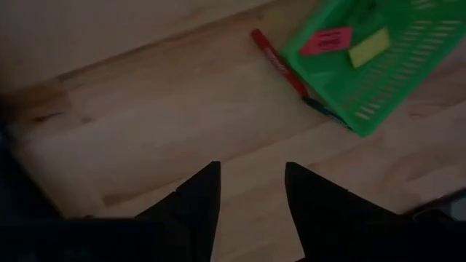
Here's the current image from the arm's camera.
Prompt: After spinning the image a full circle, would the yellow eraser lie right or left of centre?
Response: right

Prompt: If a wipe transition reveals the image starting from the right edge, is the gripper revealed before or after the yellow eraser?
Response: after

